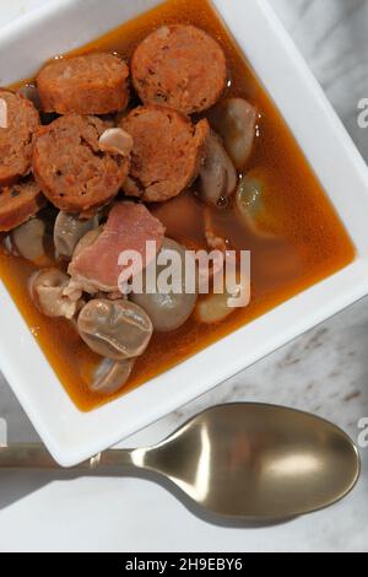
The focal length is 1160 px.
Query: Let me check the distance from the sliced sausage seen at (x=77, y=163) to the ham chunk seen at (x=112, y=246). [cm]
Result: Roughly 2.6 centimetres.
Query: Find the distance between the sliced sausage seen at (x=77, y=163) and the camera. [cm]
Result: The sliced sausage seen at (x=77, y=163) sits about 33.6 centimetres away.
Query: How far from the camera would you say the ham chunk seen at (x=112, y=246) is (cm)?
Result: 34.0 centimetres from the camera.
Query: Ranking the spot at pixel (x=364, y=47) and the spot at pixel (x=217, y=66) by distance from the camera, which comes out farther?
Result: The spot at pixel (x=364, y=47) lies farther out.
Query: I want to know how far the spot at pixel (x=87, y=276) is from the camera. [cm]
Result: Its depth is about 34.1 centimetres.
